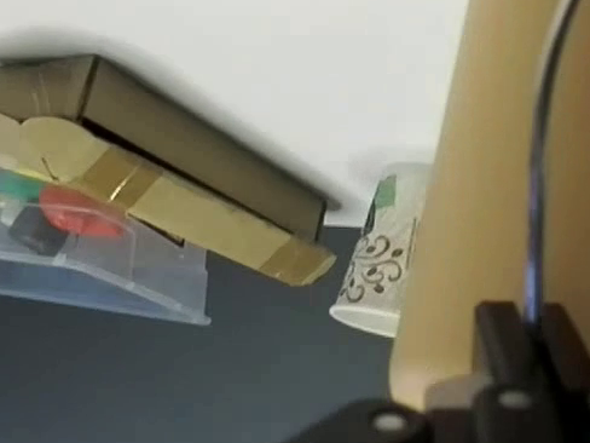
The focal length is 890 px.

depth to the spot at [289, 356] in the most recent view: 1855 mm
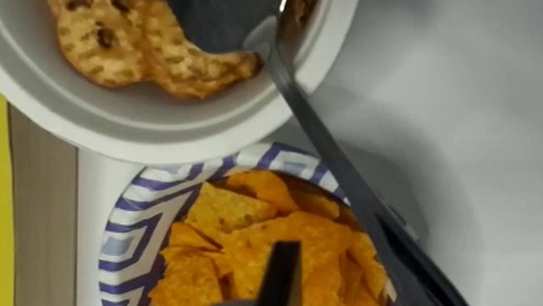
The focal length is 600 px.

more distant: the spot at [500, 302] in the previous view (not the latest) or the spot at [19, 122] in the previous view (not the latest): the spot at [19, 122] in the previous view (not the latest)
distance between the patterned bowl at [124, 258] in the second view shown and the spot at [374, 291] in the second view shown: 110 mm
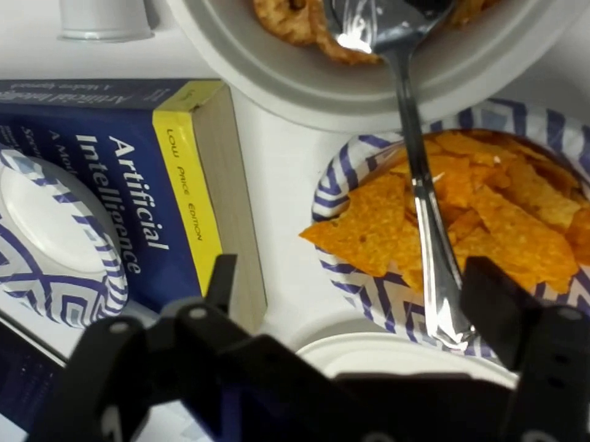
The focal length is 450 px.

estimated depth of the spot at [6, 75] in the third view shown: 311 mm
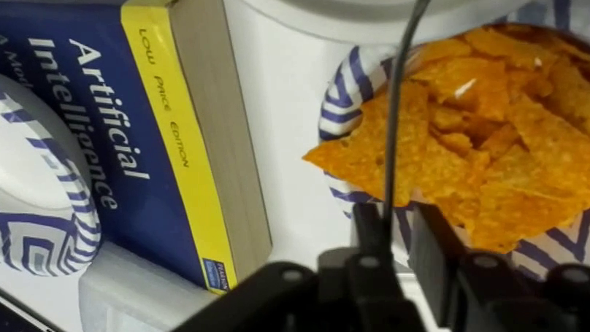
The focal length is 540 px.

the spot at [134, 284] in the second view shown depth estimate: 278 mm
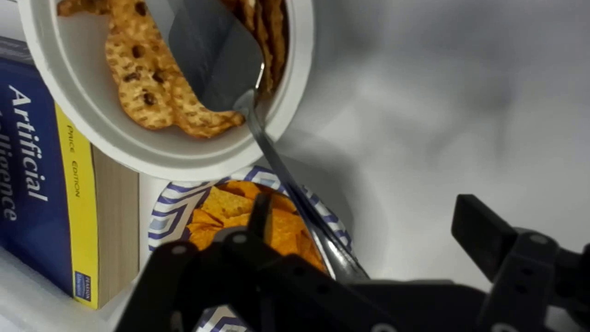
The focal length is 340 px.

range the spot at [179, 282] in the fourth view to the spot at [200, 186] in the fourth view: 84 mm
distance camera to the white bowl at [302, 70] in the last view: 152 mm
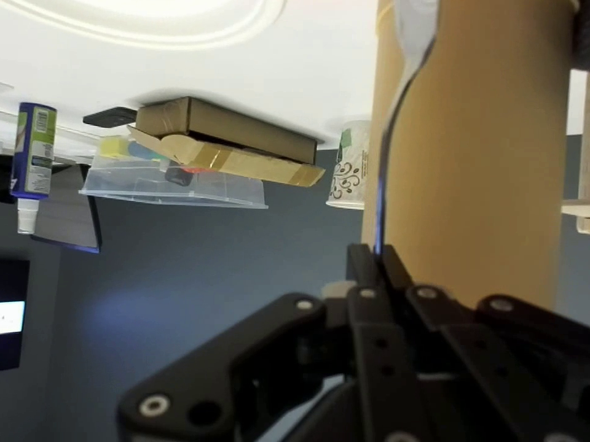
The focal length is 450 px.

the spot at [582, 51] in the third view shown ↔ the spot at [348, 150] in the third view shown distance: 102 mm
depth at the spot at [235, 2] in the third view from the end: 257 mm
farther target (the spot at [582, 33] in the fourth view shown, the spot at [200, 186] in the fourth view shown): the spot at [200, 186] in the fourth view shown
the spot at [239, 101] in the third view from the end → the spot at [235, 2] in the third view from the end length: 51 mm
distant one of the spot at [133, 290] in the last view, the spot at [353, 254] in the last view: the spot at [133, 290] in the last view
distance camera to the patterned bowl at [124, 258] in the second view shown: 269 mm
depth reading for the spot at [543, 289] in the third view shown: 238 mm
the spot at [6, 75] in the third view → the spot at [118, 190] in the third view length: 134 mm
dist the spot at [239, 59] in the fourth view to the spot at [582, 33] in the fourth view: 158 mm
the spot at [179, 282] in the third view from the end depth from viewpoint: 332 mm
